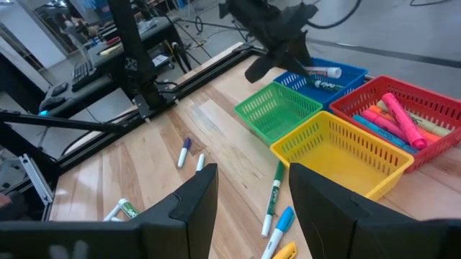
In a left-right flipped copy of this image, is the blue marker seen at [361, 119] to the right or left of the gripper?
Left.
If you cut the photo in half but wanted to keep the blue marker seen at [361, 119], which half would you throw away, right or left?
Left.
